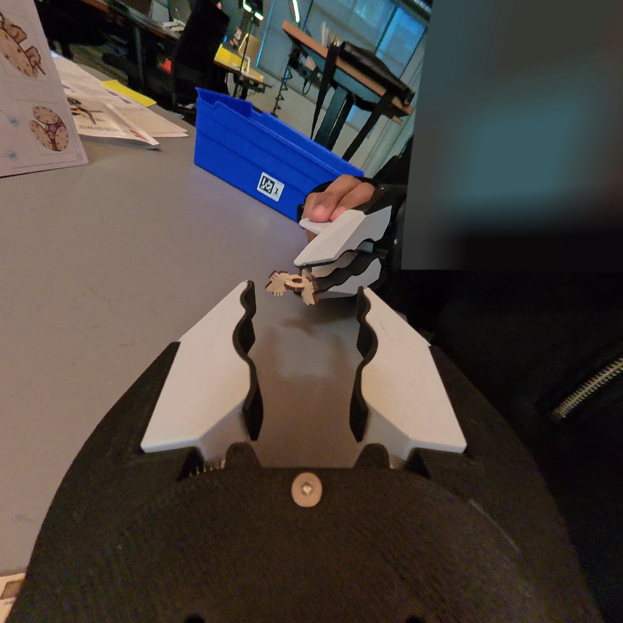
**If you measured straight from the point at (61, 270) to the point at (208, 219) with a ruler, what would you get? Give it in mm.**
176

**Identify the one closer to the camera: the point at (8, 549) or the point at (61, 270).**
point at (8, 549)

**What distance is the point at (524, 320) from the camera at? Give it in mm.**
206

**Checking: how far is the point at (183, 224) from my camera right now? Give it in mm.**
301

**Between the point at (8, 549) and the point at (183, 224), how far is it? Give it in mm.**
280

**Which lies at a shorter distance from the camera: the point at (208, 219) or the point at (243, 381)?**
point at (243, 381)

**Determine whether the point at (243, 585) is positioned at a distance of less than 20 mm from the camera. (Y/N)**
N

